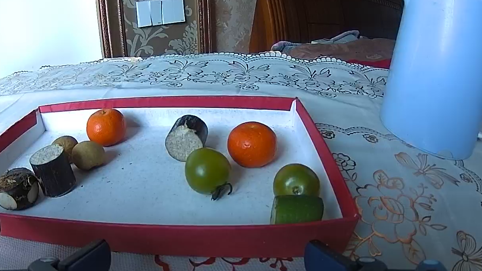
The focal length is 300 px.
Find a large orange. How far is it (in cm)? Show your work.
Location: (252, 143)
Opposite edges: (227, 144), (276, 144)
Apparent span = 276 − 227 = 49 px
Physical span ≈ 4.1 cm
Depth = focal length × physical span / apparent span = 300 × 4.1 / 49 = 25.1 cm
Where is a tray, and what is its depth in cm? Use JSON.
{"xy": [137, 202], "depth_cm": 22.1}
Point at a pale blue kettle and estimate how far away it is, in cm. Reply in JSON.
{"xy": [441, 90], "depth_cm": 24.2}
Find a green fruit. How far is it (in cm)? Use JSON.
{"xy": [296, 179], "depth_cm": 19.3}
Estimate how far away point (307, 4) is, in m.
1.143
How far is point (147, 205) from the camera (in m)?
0.218
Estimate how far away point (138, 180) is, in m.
0.244
